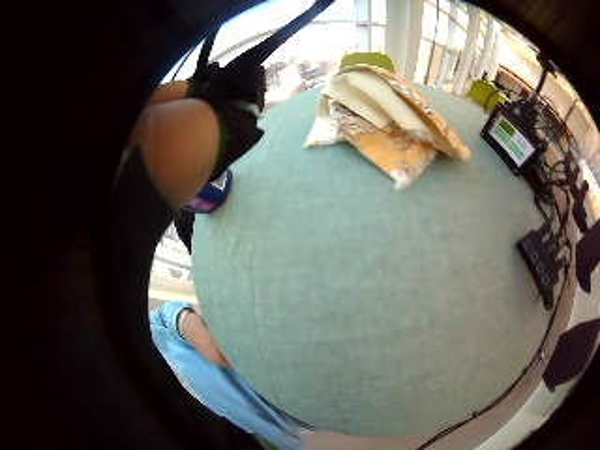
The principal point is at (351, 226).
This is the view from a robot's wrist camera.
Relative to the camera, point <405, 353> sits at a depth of 12.1 centimetres.
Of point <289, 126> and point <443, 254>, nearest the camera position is point <443, 254>.
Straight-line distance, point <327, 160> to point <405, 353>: 27.3 centimetres.
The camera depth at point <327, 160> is 21.8 centimetres.
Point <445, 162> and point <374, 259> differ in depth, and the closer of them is point <374, 259>.
